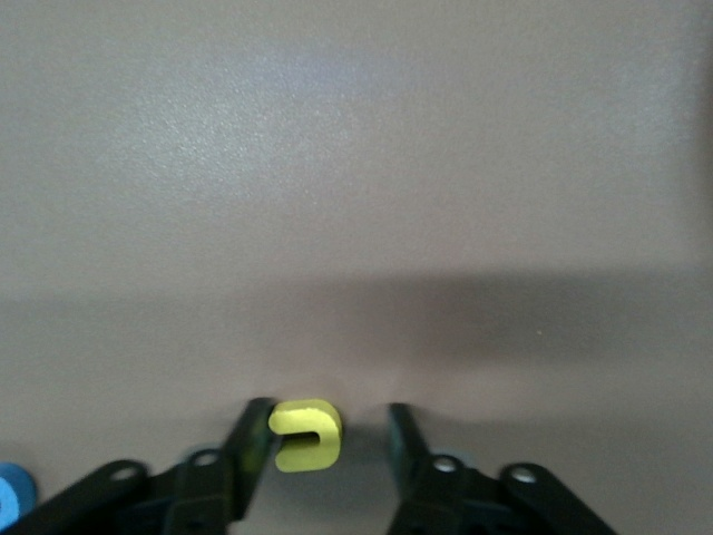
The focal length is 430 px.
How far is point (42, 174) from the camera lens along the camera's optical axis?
15.3 centimetres

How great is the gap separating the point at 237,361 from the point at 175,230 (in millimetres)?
52

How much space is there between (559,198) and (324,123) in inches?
3.22

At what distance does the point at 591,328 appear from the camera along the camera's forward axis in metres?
0.14

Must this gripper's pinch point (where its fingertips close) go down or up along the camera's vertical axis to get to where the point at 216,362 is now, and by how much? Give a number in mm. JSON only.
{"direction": "up", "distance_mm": 26}

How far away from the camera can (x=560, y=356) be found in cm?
14.7

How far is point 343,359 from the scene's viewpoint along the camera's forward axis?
6.00 inches

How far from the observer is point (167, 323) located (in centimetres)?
15.6

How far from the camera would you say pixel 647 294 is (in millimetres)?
142

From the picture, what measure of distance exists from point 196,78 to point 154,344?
9.5cm

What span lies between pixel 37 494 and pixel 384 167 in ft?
0.60

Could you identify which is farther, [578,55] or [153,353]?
[153,353]

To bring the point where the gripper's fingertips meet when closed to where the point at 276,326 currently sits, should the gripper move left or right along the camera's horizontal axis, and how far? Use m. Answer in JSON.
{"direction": "left", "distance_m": 0.018}

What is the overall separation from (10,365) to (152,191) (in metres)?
0.09

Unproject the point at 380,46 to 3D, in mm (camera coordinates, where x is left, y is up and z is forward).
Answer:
(-7, 73, 140)

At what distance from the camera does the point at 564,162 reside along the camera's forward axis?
14.0 centimetres

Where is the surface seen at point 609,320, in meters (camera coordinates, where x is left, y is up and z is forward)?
(-0.084, -0.017, 0.144)

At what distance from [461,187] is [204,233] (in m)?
0.09

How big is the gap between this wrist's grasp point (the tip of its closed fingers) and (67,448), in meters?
0.10

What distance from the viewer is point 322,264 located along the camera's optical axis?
149mm

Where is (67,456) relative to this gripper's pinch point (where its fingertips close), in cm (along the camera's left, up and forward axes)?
(10.2, -1.3, 0.1)

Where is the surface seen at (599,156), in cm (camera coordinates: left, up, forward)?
(-7.8, 3.7, 13.9)

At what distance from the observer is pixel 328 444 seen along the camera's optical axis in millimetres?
148

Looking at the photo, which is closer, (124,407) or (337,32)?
(337,32)
